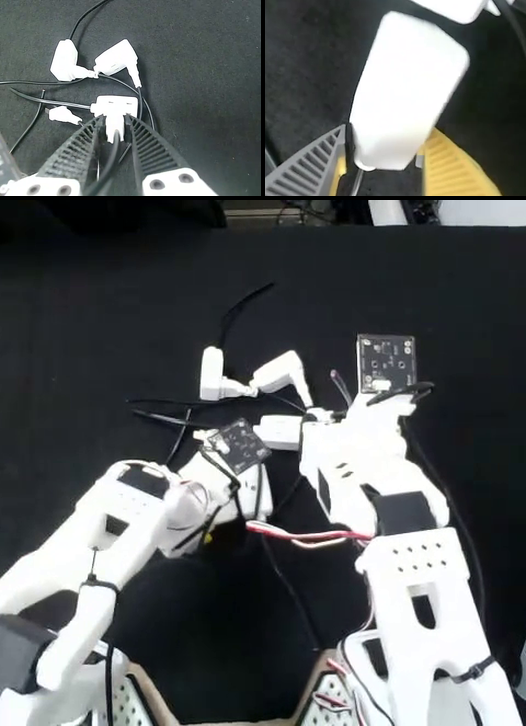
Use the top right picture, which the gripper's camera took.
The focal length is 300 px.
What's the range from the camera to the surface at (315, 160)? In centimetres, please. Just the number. 10.0
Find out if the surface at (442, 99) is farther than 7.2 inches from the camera No
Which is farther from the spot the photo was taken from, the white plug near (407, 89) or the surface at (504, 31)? surface at (504, 31)
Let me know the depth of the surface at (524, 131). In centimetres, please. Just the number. 12.9
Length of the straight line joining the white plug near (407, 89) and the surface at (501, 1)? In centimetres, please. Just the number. 4.2
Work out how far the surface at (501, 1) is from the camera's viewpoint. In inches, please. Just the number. 4.0
